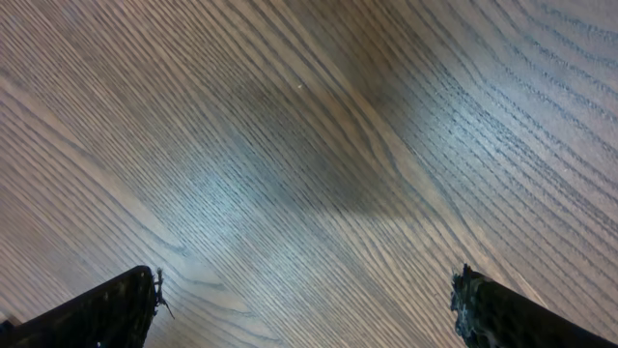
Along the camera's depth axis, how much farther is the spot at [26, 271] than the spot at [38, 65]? 0.061 m.
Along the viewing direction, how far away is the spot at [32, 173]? 0.231 m.
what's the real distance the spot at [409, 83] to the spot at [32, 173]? 0.272 m.
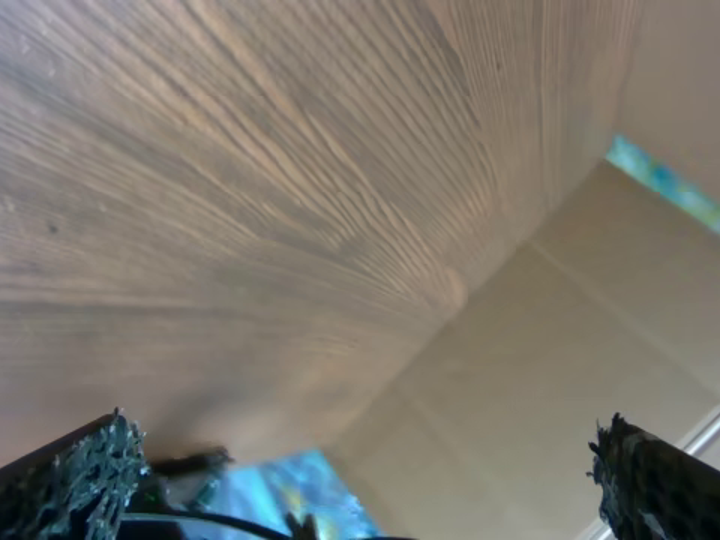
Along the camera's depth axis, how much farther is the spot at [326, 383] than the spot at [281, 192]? 0.354 m.
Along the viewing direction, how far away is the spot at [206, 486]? 0.589 m.
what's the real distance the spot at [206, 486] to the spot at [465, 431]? 0.493 m.
